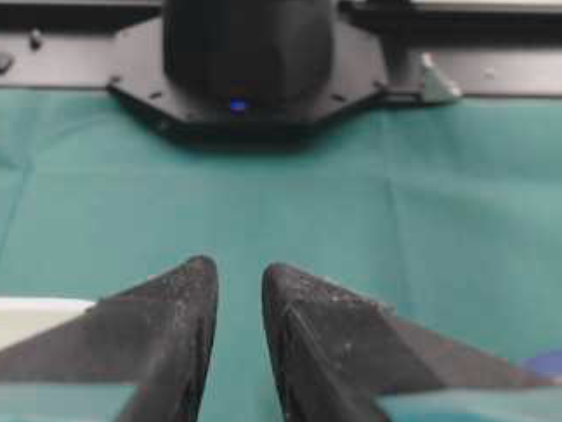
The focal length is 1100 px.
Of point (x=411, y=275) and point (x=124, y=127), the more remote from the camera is point (x=124, y=127).
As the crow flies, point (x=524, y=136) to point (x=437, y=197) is 100 mm.
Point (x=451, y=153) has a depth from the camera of 719 mm.
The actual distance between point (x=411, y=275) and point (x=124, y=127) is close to 240 mm.
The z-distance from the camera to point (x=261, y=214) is 652 mm.
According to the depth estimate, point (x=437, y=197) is 674 mm from the camera.
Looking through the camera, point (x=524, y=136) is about 738 mm away.
